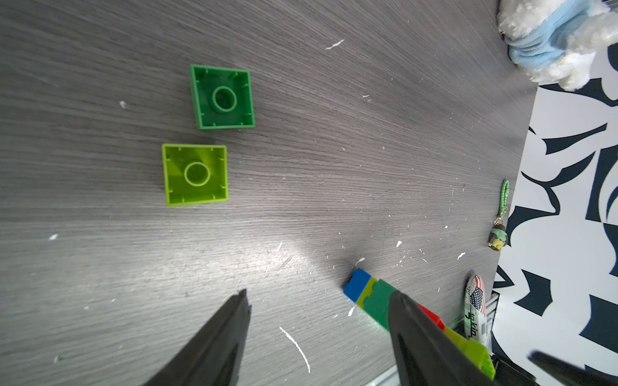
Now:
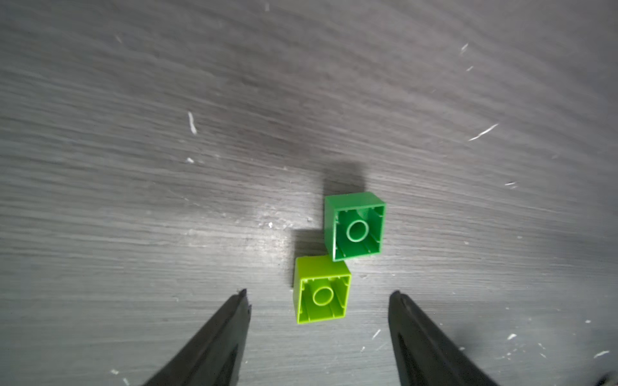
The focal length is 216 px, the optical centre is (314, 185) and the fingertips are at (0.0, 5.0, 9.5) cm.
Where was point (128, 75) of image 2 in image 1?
out of view
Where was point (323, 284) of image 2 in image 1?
[194, 159]
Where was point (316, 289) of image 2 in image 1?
[187, 164]
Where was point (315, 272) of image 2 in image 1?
[183, 144]
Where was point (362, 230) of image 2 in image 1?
[230, 100]
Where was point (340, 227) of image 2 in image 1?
[203, 91]
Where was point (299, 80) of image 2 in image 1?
out of view
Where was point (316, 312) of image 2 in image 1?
[191, 193]
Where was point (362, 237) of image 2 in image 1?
[231, 107]
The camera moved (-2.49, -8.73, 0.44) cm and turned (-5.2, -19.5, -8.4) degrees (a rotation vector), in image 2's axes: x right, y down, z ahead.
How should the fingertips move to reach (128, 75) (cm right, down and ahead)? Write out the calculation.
Match in image 1: out of view, so can't triangulate
Depth ~ 9.7 cm
Right of the camera ~ -8.4 cm
Down from the camera ~ -4.6 cm
From the fingertips = (right, down, depth) - fingertips = (-8.4, -4.6, 9.7) - (0.0, 5.0, 9.5) = (-8.4, -9.6, 0.2) cm
Is that point where the fingertips would close? no
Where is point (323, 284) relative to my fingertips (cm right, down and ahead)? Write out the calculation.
Match in image 1: (194, 159)
Lens distortion: small
Without the rotation = (194, 159) rotated by (5.2, 19.5, 8.4) degrees = (282, 132)
Parallax in y = 132 - 284 = -152 px
Pixels from centre = 132 - 185 = -53 px
Depth = (focal length * move down - pixels from centre * move ahead) / parallax = (216 * (-8.73) - (-53) * 0.44) / (-152) = (-1885.68 - (-23.32)) / (-152) = -1862.36 / (-152) = 12.3 cm
Right of the camera ~ 0.5 cm
Down from the camera ~ 5.3 cm
From the fingertips = (right, down, depth) - fingertips = (0.5, 5.3, 12.3) - (0.0, 5.0, 9.5) = (0.5, 0.3, 2.8) cm
Is that point where the fingertips would close? no
